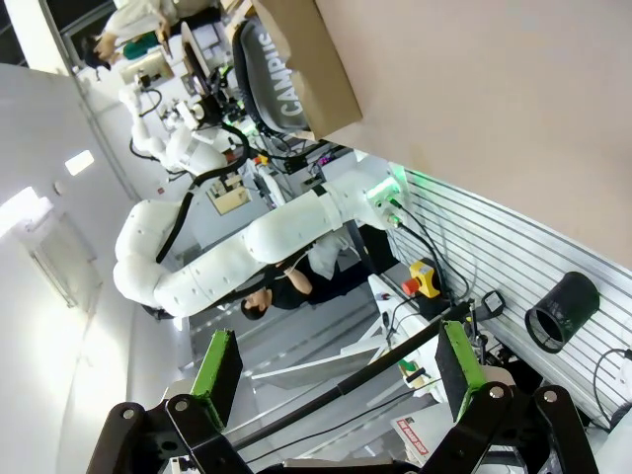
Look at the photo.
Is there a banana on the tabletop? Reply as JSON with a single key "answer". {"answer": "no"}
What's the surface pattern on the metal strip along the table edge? Parallel ridges and grooves
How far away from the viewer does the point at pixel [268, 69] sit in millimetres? Approximately 539mm.
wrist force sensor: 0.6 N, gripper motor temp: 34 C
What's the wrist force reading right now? 0.6 N
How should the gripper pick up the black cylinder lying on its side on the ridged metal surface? Grip gently across its sides so it doesn't roll.
